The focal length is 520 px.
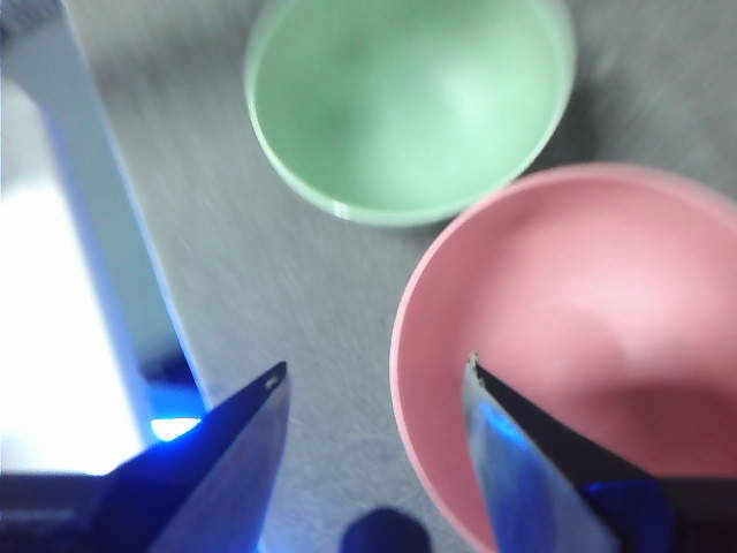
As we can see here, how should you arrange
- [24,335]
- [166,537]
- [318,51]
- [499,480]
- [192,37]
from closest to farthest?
[166,537] → [499,480] → [318,51] → [24,335] → [192,37]

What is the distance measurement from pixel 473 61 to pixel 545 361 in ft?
0.528

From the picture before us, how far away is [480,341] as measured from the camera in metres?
0.249

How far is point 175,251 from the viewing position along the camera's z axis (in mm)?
303

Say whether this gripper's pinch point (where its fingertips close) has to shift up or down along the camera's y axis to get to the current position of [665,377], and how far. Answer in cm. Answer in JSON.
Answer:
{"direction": "down", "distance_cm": 2.0}

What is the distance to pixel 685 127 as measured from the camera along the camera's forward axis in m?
0.275

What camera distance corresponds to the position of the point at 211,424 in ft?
0.254

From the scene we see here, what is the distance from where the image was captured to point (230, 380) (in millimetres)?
286

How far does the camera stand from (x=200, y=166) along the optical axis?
0.310 meters

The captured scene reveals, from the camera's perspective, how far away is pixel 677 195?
0.623 ft

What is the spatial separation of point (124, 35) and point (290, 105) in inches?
5.80

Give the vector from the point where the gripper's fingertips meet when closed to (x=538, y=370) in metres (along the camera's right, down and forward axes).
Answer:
(0.078, 0.020, 0.118)

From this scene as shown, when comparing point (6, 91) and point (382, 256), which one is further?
point (6, 91)

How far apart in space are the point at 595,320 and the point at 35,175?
0.338m

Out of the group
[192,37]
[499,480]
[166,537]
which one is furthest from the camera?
[192,37]

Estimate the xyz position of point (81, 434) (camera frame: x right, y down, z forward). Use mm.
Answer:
(-166, 90, 292)

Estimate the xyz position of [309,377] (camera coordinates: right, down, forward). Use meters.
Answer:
(-0.037, 0.055, 0.280)

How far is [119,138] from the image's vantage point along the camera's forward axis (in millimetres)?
322

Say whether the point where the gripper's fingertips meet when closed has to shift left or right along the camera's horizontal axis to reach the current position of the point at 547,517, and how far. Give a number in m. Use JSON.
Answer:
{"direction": "right", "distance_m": 0.022}

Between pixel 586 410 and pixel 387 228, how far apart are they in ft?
0.445

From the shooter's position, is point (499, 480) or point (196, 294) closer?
point (499, 480)

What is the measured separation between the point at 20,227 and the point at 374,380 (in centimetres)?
23.8

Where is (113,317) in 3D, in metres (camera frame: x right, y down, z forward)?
(-0.154, 0.025, 0.305)

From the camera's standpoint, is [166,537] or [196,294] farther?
[196,294]

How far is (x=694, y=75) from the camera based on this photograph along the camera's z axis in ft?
0.921

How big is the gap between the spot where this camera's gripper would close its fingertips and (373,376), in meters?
0.145

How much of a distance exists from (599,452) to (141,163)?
1.030ft
